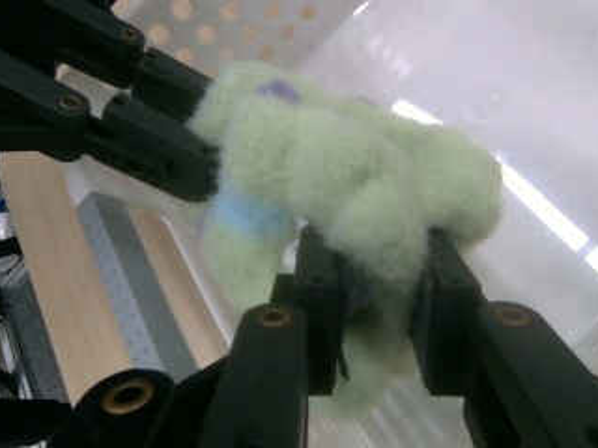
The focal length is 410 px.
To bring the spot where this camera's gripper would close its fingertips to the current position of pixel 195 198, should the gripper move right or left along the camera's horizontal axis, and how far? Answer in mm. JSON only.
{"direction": "left", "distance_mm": 48}

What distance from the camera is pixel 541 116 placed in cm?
16.5

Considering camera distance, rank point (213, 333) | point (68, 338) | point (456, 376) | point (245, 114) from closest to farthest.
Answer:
point (456, 376) → point (245, 114) → point (213, 333) → point (68, 338)

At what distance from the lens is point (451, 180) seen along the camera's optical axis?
8.8 cm

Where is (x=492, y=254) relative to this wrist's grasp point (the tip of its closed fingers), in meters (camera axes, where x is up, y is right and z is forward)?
(-0.006, 0.062, 0.050)

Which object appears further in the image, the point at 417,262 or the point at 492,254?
the point at 492,254

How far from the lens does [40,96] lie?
110mm

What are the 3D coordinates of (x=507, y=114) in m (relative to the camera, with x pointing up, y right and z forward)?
(0.048, 0.092, 0.172)

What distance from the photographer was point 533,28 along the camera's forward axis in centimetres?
17.5

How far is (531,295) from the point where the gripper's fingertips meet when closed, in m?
0.086

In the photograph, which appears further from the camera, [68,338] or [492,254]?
[68,338]

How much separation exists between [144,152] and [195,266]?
119 mm

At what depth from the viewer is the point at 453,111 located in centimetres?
18.4

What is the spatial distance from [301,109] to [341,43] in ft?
0.498

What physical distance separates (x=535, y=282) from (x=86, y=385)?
24.7 cm

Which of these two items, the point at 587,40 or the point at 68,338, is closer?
the point at 587,40

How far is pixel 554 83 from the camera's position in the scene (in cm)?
16.6

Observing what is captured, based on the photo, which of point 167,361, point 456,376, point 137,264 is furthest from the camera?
point 137,264

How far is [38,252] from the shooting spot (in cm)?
30.1

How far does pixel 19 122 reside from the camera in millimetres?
111

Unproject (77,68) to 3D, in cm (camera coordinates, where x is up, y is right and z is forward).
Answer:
(5.4, -7.7, 14.7)

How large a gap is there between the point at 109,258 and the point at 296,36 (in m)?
0.154

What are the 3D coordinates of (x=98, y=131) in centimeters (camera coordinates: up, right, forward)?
(2.7, -5.8, 12.2)

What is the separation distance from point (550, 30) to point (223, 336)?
8.35 inches

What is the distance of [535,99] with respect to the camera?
0.550ft

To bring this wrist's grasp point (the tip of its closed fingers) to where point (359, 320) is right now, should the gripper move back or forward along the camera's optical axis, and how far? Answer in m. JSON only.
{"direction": "back", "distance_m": 0.025}

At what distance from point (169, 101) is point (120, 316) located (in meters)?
0.073
